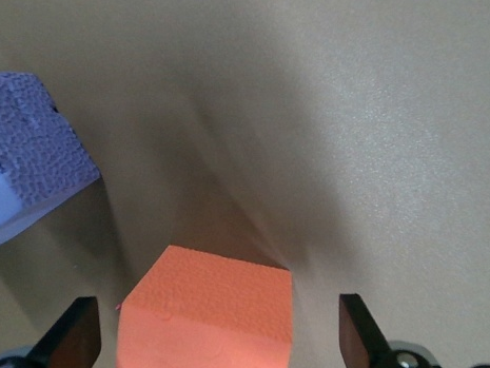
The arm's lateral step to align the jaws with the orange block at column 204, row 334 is 0.3cm left.
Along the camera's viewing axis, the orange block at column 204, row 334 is 13.0cm out.
